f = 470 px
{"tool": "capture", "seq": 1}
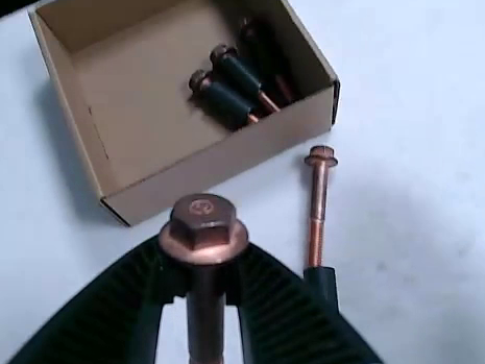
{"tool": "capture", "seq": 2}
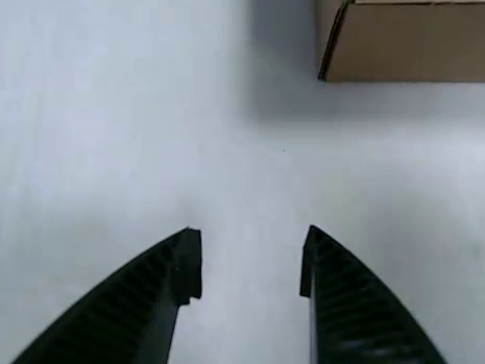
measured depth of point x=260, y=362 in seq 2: 17 cm
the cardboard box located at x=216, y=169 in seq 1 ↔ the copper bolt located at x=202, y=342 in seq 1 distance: 16 cm
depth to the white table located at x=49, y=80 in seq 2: 21 cm
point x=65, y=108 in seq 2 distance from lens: 20 cm
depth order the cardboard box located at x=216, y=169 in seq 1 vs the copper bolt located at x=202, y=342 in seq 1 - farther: the cardboard box
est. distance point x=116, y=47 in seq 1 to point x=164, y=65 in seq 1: 4 cm
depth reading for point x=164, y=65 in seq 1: 35 cm
